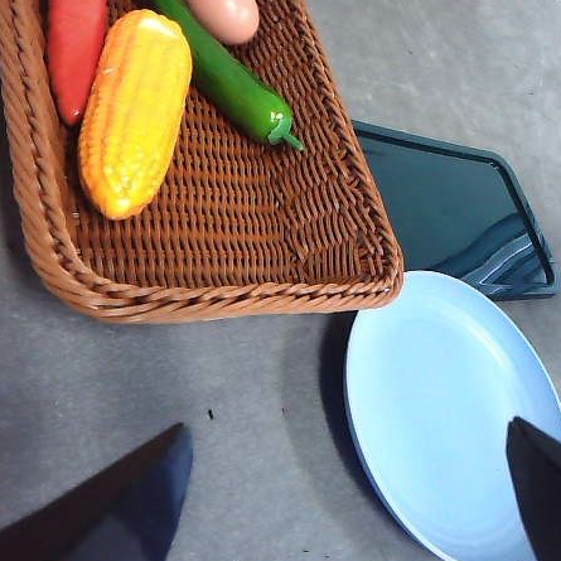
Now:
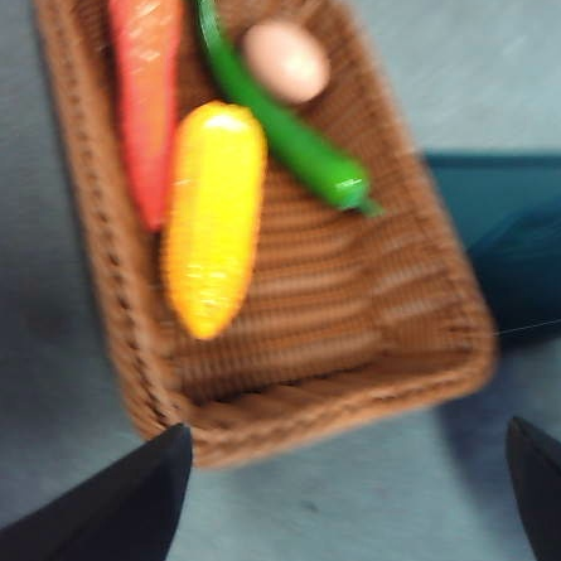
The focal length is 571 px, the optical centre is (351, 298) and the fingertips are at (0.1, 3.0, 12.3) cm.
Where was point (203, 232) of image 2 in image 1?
[125, 113]
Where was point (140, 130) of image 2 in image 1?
[69, 21]
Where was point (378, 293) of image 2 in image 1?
[297, 222]
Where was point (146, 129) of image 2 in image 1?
[76, 21]
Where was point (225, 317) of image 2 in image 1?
[140, 197]
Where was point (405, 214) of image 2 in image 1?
[327, 153]
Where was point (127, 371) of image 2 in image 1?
[35, 216]
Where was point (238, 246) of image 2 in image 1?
[158, 131]
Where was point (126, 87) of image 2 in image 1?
out of view
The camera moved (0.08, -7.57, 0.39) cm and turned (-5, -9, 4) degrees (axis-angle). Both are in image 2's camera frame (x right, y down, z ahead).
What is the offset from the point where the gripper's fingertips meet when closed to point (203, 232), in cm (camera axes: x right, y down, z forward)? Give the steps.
In image 1: (125, 113)
Lens distortion: small
Without the rotation = (125, 113) rotated by (5, 9, -4) degrees = (205, 80)
Parallax in y = 80 - 232 = -152 px
Pixels from centre = 80 - 298 = -218 px
Depth = (focal length * move down - pixels from centre * move ahead) / parallax = (571 * (-7.57) - (-218) * 0.39) / (-152) = (-4322.47 - (-85.02)) / (-152) = -4237.45 / (-152) = 27.9 cm
Right of the camera = (x - centre x) * depth / focal length = (203 - 351) * 27.9 / 571 = -7.2 cm
Down from the camera = (y - centre y) * depth / focal length = (232 - 298) * 27.9 / 571 = -3.2 cm
From the fingertips = (right, down, depth) - fingertips = (-7.2, -3.2, 27.9) - (0.1, 3.0, 12.3) = (-7.3, -6.2, 15.6) cm
Between the fingers? no
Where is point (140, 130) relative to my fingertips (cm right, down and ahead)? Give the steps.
In image 1: (69, 21)
Lens distortion: small
Without the rotation = (69, 21) rotated by (5, 9, -4) degrees = (144, -5)
Parallax in y = -5 - 130 = -135 px
Pixels from centre = -5 - 298 = -303 px
Depth = (focal length * move down - pixels from centre * move ahead) / parallax = (571 * (-7.57) - (-303) * 0.39) / (-135) = (-4322.47 - (-118.17)) / (-135) = -4204.3 / (-135) = 31.1 cm
Right of the camera = (x - centre x) * depth / focal length = (140 - 351) * 31.1 / 571 = -11.5 cm
Down from the camera = (y - centre y) * depth / focal length = (130 - 298) * 31.1 / 571 = -9.2 cm
From the fingertips = (right, down, depth) - fingertips = (-11.5, -9.2, 31.1) - (0.1, 3.0, 12.3) = (-11.6, -12.2, 18.8) cm
Between the fingers? no
